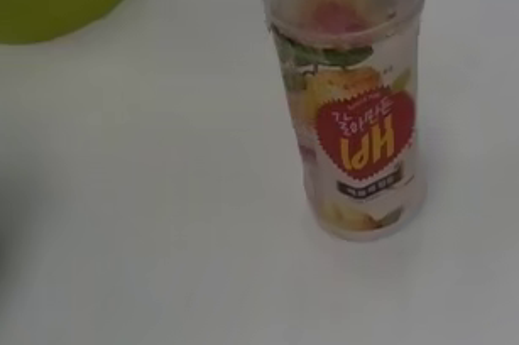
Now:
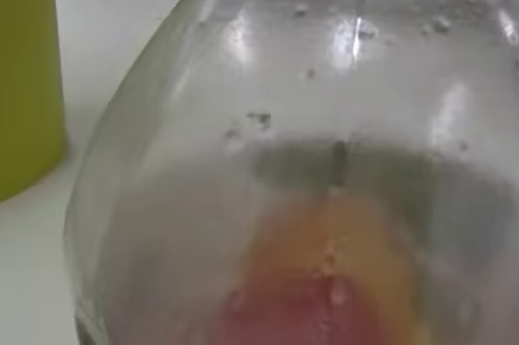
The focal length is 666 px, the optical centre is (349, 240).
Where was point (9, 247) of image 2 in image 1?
[137, 30]
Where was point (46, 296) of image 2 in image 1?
[174, 54]
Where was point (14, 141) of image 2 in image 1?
out of view
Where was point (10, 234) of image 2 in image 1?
[134, 21]
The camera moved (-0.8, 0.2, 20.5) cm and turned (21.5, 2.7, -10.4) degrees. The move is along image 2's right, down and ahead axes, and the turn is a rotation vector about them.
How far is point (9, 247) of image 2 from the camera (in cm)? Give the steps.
In image 1: (137, 30)
Lens distortion: small
Without the rotation = (137, 30) rotated by (-21.5, -2.7, 10.4) degrees = (132, 248)
Disparity in x = 132 - 9 = 123 px
Pixels from centre = 132 - 349 = -217 px
Depth = (focal length · move right - pixels from centre · move ahead) / disparity = (666 · (-0.8) - (-217) · 20.5) / 123 = (-532.8 - (-4448.5)) / 123 = 3915.7 / 123 = 31.8 cm
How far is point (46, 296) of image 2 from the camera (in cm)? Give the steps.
In image 1: (174, 54)
Lens distortion: small
Without the rotation = (174, 54) rotated by (-21.5, -2.7, 10.4) degrees = (161, 276)
Disparity in x = 161 - 46 = 115 px
Pixels from centre = 161 - 349 = -188 px
Depth = (focal length · move right - pixels from centre · move ahead) / disparity = (666 · (-0.8) - (-188) · 20.5) / 115 = (-532.8 - (-3854)) / 115 = 3321.2 / 115 = 28.9 cm
